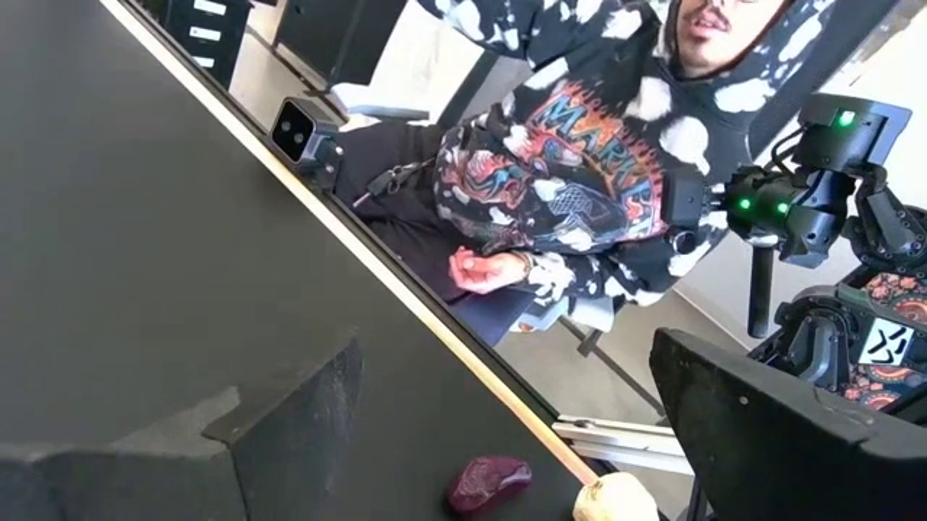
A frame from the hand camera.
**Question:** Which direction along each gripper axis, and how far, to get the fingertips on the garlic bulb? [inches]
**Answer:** Right: 2.8 inches, down: 6.1 inches, forward: 4.0 inches.

